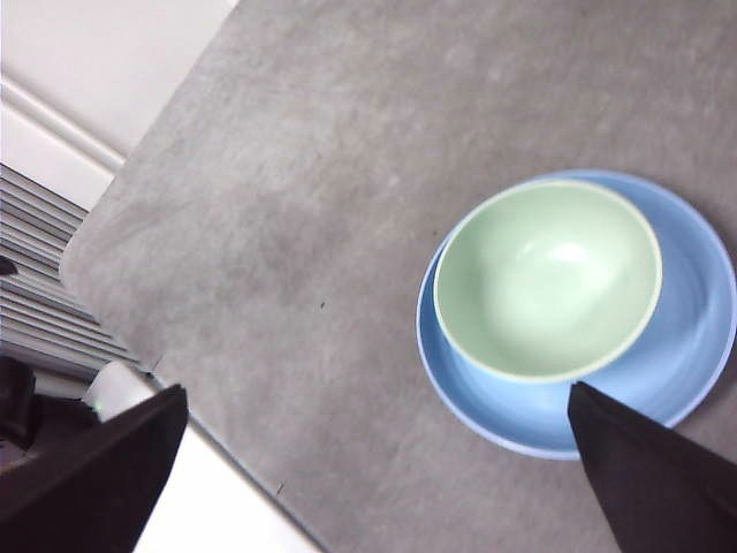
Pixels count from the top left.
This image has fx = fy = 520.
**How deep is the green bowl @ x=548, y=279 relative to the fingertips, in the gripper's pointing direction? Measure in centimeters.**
25.0 centimeters

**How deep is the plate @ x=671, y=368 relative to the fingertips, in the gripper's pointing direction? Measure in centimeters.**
17.1 centimeters

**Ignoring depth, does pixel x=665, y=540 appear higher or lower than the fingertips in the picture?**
lower

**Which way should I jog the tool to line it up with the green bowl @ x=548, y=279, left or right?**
right

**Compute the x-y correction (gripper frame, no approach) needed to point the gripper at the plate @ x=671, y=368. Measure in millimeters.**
right 178 millimeters, down 96 millimeters

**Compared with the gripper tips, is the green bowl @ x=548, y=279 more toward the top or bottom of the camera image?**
top

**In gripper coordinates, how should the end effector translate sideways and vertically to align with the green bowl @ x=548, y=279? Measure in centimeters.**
right 12.5 centimeters, down 6.9 centimeters

